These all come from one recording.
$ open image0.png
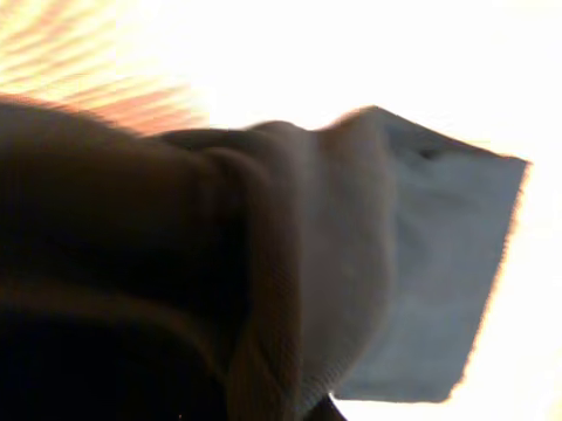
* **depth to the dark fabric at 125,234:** 17.7 cm
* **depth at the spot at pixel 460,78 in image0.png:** 26.8 cm
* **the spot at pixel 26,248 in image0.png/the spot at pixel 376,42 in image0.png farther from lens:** the spot at pixel 376,42 in image0.png
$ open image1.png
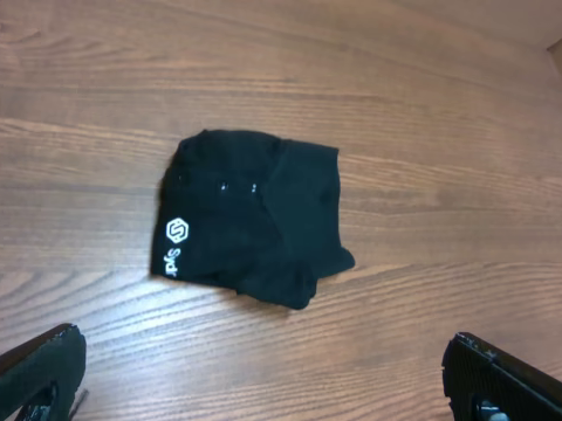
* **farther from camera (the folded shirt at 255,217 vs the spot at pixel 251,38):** the spot at pixel 251,38
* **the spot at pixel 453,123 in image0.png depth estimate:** 27.3 cm
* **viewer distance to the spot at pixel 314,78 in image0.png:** 25.3 cm
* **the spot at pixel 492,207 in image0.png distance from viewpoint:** 27.7 cm
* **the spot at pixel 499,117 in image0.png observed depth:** 27.7 cm
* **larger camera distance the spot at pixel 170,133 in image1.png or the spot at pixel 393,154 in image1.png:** the spot at pixel 393,154 in image1.png
